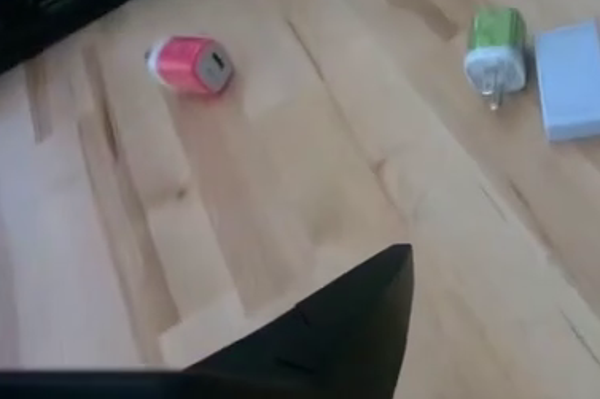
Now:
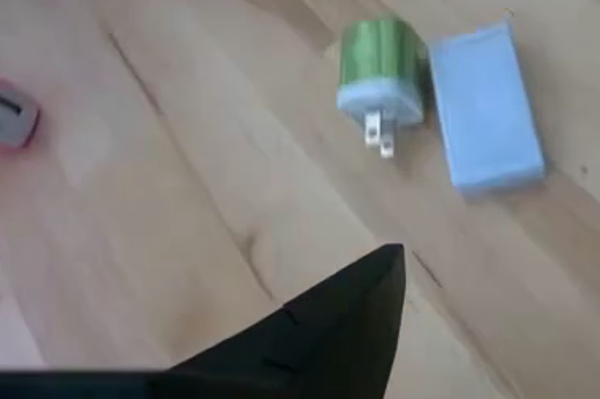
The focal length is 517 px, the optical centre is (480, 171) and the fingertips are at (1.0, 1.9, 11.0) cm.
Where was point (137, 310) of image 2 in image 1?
[290, 207]
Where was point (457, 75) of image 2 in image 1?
[554, 54]
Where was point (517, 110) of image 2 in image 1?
[598, 78]
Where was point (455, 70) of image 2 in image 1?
[553, 51]
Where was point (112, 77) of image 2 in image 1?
[287, 50]
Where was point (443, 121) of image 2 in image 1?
[541, 83]
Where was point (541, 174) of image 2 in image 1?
out of view
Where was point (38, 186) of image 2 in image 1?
[227, 120]
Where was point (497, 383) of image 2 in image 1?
[566, 277]
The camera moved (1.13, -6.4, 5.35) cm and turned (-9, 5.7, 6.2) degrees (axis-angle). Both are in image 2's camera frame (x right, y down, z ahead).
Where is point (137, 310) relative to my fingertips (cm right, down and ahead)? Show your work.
Same point in image 1: (290, 207)
Lens distortion: small
With the camera's turn undone = (290, 207) rotated by (9, -5.7, -6.2) degrees = (230, 150)
Shift in y = 150 − 310 = -160 px
Pixels from centre = 150 − 171 = -21 px
Depth = (focal length × move down − pixels from centre × move ahead) ÷ shift = (517 × (-6.4) − (-21) × 5.35) ÷ (-160) = (-3308.8 − (-112.35)) ÷ (-160) = -3196.45 ÷ (-160) = 20.0 cm
Right of the camera ≈ -13.4 cm
Down from the camera ≈ 5.5 cm
From the fingertips = (right, down, depth) − fingertips = (-13.4, 5.5, 20.0) − (1.0, 1.9, 11.0) = (-14.4, 3.6, 9.0) cm
Would the fingertips close on that exact spot? no
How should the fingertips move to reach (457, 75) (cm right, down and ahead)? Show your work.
Same point in image 1: (554, 54)
Lens distortion: small
With the camera's turn undone = (554, 54) rotated by (9, -5.7, -6.2) degrees = (486, -39)
Shift in y = -39 − 75 = -114 px
Pixels from centre = -39 − 171 = -210 px
Depth = (focal length × move down − pixels from centre × move ahead) ÷ shift = (517 × (-6.4) − (-210) × 5.35) ÷ (-114) = (-3308.8 − (-1123.5)) ÷ (-114) = -2185.3 ÷ (-114) = 19.2 cm
Right of the camera = (x − centre x) × depth ÷ focal length = (457 − 480) × 19.2 ÷ 517 = -0.9 cm
Down from the camera = (y − centre y) × depth ÷ focal length = (75 − 171) × 19.2 ÷ 517 = -3.6 cm
From the fingertips = (right, down, depth) − fingertips = (-0.9, -3.6, 19.2) − (1.0, 1.9, 11.0) = (-1.9, -5.5, 8.2) cm
Would the fingertips close on that exact spot? no
